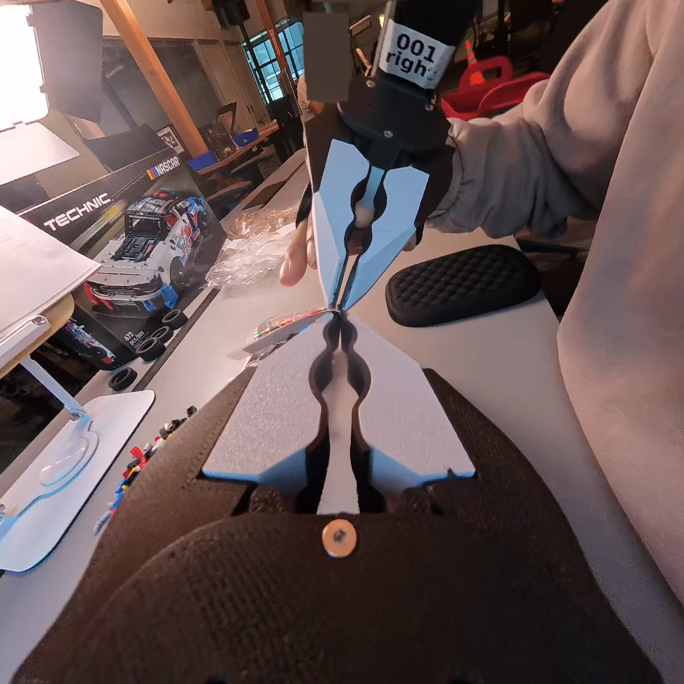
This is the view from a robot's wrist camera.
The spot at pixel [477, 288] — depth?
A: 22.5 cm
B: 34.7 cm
B
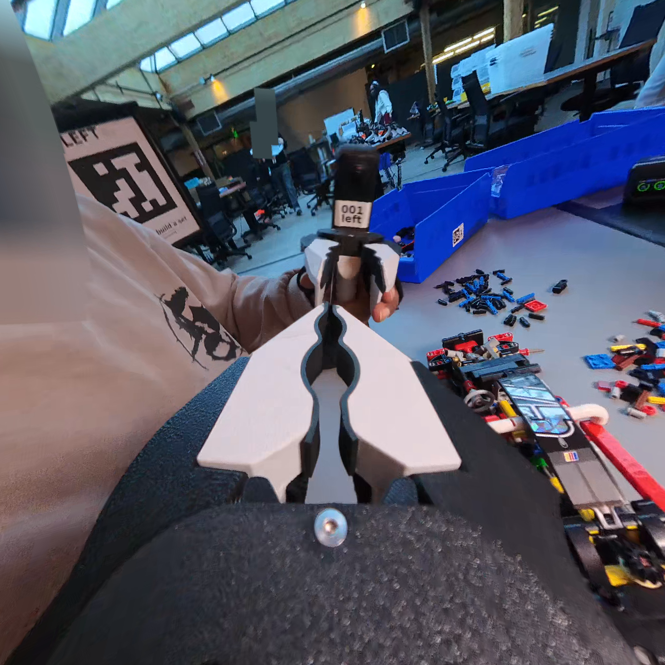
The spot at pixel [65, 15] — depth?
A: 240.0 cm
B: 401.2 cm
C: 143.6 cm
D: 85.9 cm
B
